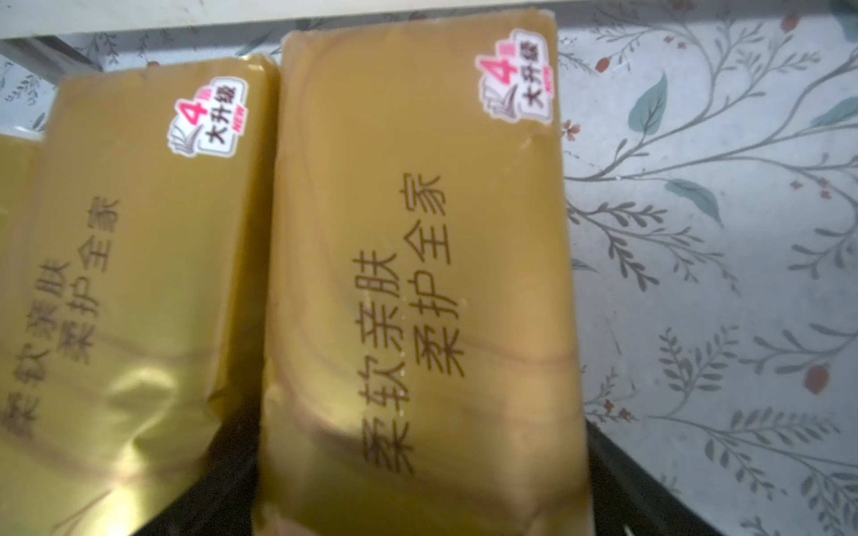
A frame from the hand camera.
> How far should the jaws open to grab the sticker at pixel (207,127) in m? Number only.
0.021
